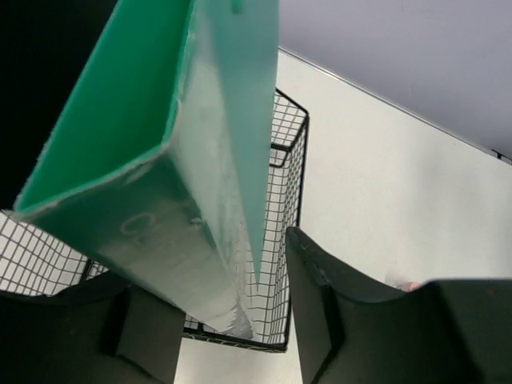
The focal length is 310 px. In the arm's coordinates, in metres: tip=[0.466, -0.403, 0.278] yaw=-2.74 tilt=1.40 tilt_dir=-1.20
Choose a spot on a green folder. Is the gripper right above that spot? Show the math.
Green folder: at (148, 179)
Going straight down, the gripper lands at: (209, 314)
Gap right in the image ≈ -0.029 m
Gap up in the image ≈ -0.031 m (measured in the arm's xy plane; from this camera angle, the point appears above the landing spot)
Image right, in the arm's axes = (cos(yaw), sin(yaw)) = (cos(-2.74), sin(-2.74)) = (-0.920, -0.391)
Image up, in the arm's axes = (-sin(yaw), cos(yaw)) = (0.391, -0.920)
Move = gap right · image right + gap up · image up = -0.029 · (-0.920, -0.391) + (-0.031) · (0.391, -0.920) = (0.015, 0.040) m
Goal = tip + move = (0.466, -0.403) + (0.015, 0.040) = (0.481, -0.363) m
Length of the move = √(0.015² + 0.040²) = 0.043 m
Lined up (within 0.02 m)? 0.043 ≥ 0.02, so no
